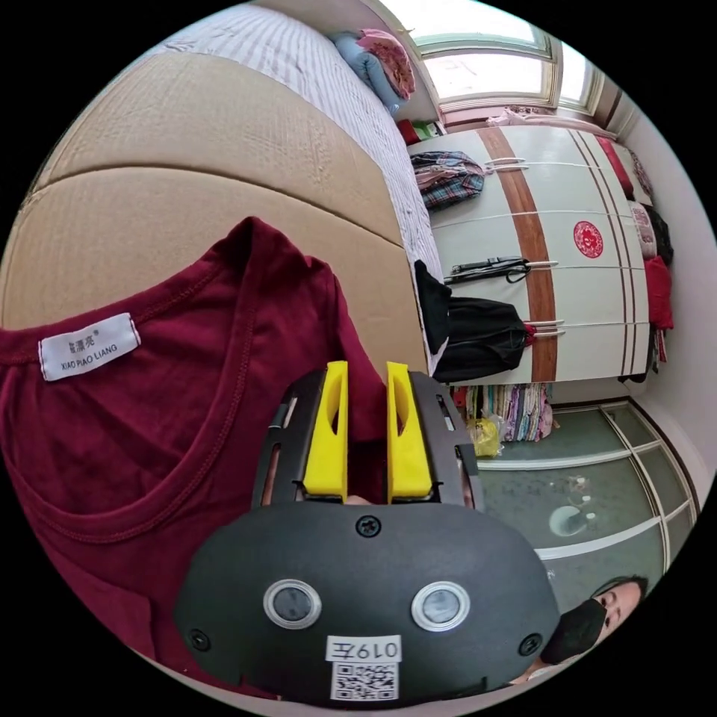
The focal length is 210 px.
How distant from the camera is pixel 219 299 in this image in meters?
0.184

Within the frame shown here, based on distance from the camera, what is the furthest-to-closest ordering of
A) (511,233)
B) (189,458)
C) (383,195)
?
(511,233)
(383,195)
(189,458)

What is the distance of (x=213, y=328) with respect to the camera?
0.592ft

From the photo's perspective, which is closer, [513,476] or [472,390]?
[513,476]

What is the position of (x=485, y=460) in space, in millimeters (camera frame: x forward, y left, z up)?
(2683, -1857, -1459)

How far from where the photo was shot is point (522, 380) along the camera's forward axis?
2437 mm

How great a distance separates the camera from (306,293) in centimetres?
28.9

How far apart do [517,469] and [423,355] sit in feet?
9.681

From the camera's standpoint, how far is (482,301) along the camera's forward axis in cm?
233.0

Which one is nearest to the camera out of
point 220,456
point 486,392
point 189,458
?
point 189,458

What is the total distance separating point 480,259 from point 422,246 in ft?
5.658

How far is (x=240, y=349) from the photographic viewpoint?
7.98 inches

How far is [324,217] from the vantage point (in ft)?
1.163

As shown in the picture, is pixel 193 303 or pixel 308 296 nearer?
pixel 193 303

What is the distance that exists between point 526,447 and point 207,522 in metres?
3.880

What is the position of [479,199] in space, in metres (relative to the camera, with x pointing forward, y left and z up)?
(2.034, -1.562, 2.183)

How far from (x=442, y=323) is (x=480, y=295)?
66.34 inches

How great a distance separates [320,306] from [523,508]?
3.015m

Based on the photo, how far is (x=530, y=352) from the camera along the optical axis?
2.280 meters

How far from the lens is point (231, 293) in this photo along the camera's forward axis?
0.195m

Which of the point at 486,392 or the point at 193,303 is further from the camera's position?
the point at 486,392

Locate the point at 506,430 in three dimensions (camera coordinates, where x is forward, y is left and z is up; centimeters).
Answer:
(277.8, -228.0, -105.1)

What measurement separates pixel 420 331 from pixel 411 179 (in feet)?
4.816
